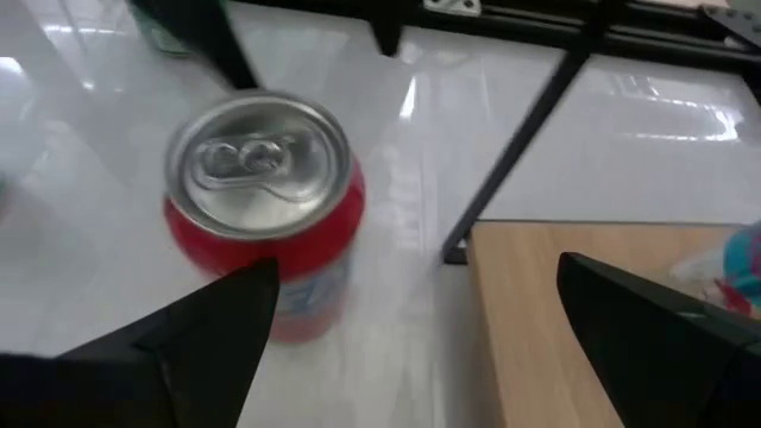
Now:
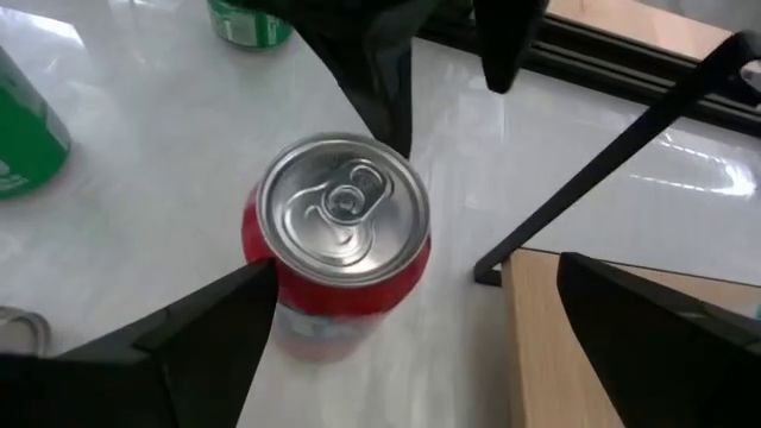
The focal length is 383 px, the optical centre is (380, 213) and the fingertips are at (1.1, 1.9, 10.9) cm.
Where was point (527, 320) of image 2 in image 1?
[494, 297]
